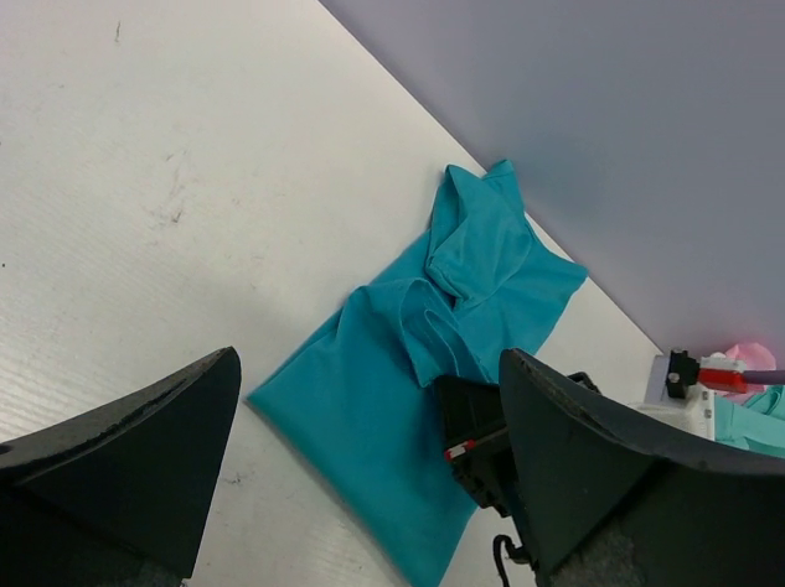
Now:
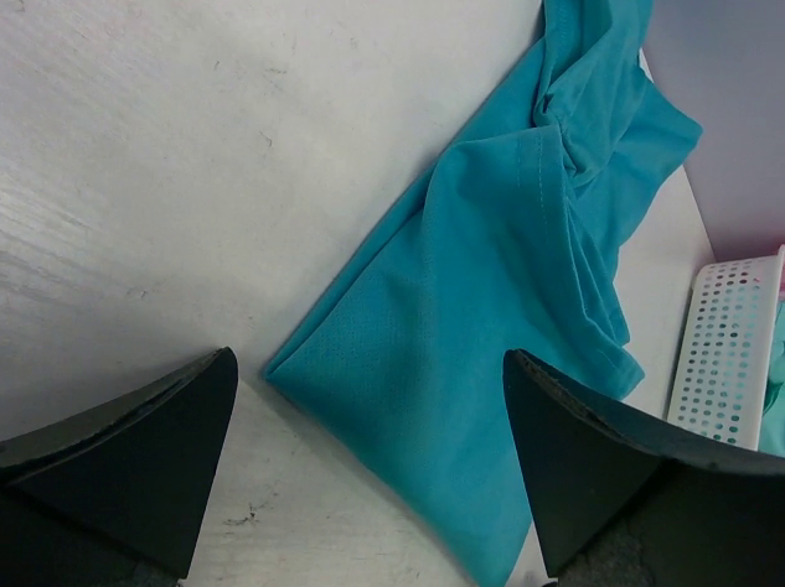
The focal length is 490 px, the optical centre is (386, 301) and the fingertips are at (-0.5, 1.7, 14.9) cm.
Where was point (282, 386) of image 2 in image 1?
[255, 405]
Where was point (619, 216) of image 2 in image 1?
[516, 327]
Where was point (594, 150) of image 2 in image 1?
[478, 286]
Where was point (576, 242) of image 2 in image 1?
[440, 337]
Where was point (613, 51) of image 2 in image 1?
[491, 228]
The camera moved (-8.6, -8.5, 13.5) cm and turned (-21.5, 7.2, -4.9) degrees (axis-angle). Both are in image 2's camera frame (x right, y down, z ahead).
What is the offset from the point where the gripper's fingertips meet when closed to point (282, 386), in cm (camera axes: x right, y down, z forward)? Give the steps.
In image 1: (255, 405)
Lens distortion: small
Without the rotation = (255, 405) rotated by (21.5, -7.2, 4.9) degrees = (186, 204)
Shift in y = 204 − 386 = -182 px
Pixels from centre = 204 − 301 = -97 px
Depth = (focal length × move down − pixels from centre × move ahead) / shift = (490 × (-8.5) − (-97) × 13.5) / (-182) = (-4165 − (-1309.5)) / (-182) = -2855.5 / (-182) = 15.7 cm
Right of the camera = (x − centre x) × depth / focal length = (282 − 386) × 15.7 / 490 = -3.3 cm
Down from the camera = (y − centre y) × depth / focal length = (386 − 301) × 15.7 / 490 = 2.7 cm
From the fingertips = (right, down, depth) − fingertips = (-3.3, 2.7, 15.7) − (-0.5, 1.7, 14.9) = (-2.8, 1.0, 0.8) cm
Would closing now pinch that exact spot? maybe
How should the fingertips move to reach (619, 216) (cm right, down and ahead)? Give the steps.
In image 1: (516, 327)
Lens distortion: small
Without the rotation = (516, 327) rotated by (21.5, -7.2, 4.9) degrees = (461, 148)
Shift in x = 461 − 619 = -158 px
Pixels from centre = 461 − 386 = 75 px
Depth = (focal length × move right − pixels from centre × move ahead) / shift = (490 × (-8.6) − 75 × 13.5) / (-158) = (-4214 − 1012.5) / (-158) = -5226.5 / (-158) = 33.1 cm
Right of the camera = (x − centre x) × depth / focal length = (619 − 386) × 33.1 / 490 = 15.7 cm
Down from the camera = (y − centre y) × depth / focal length = (216 − 301) × 33.1 / 490 = -5.7 cm
From the fingertips = (right, down, depth) − fingertips = (15.7, -5.7, 33.1) − (-0.5, 1.7, 14.9) = (16.2, -7.4, 18.2) cm
Would closing now pinch that exact spot? no
